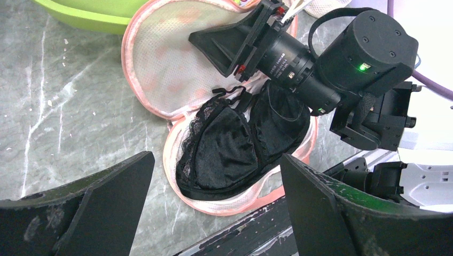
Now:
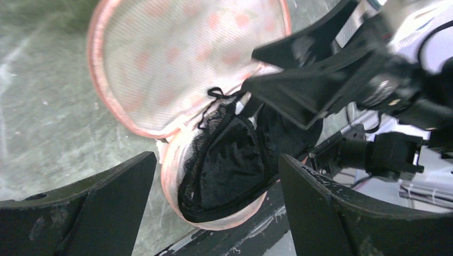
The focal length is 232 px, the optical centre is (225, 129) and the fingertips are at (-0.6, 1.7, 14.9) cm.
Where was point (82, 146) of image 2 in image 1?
[116, 151]
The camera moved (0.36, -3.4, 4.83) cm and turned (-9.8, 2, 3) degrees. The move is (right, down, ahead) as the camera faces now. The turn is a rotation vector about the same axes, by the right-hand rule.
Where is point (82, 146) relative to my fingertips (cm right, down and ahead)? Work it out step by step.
Same point in image 1: (116, 151)
Lens distortion: small
With the camera's turn undone = (116, 151) rotated by (9.8, -2, -3) degrees = (107, 117)
Disparity in y = 117 - 146 = -29 px
Pixels from centre = 117 - 129 = -12 px
Depth = (focal length * move down - pixels from centre * move ahead) / disparity = (232 * (-3.4) - (-12) * 4.83) / (-29) = (-788.8 - (-57.96)) / (-29) = -730.84 / (-29) = 25.2 cm
Right of the camera: about -15.8 cm
Down from the camera: about 1.9 cm
Offset = (right, down, depth) - fingertips = (-15.8, 1.9, 25.2) - (-0.6, 1.7, 14.9) = (-15.2, 0.2, 10.3) cm
Would the fingertips close on that exact spot? no
